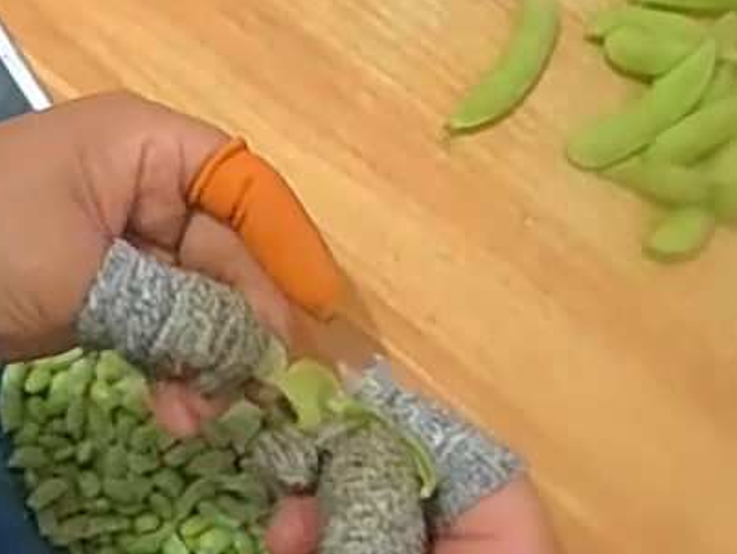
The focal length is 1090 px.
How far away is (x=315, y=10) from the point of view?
34.0 cm

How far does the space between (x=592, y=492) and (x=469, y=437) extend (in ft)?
0.25

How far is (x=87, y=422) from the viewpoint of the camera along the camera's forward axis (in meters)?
0.48

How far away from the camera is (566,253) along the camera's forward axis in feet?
1.07

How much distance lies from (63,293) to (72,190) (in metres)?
0.03

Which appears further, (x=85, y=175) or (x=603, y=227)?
(x=603, y=227)

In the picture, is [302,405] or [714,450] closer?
[302,405]

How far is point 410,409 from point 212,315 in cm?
5.0

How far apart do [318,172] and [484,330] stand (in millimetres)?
68

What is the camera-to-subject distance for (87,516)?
474 millimetres

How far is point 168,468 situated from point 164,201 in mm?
248

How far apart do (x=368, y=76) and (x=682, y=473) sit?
0.15 m

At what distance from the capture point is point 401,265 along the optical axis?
0.32m

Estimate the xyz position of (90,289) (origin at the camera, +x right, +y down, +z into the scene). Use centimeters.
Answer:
(-6.2, 0.3, 24.0)

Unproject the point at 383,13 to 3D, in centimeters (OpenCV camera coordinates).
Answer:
(0.4, -8.2, 34.0)

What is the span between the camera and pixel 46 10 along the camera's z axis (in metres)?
0.33

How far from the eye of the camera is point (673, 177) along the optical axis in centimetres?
32.4

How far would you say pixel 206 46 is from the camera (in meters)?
0.33

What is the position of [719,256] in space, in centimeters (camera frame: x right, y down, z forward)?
(10.3, -0.6, 32.8)

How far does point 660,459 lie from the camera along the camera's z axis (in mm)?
313
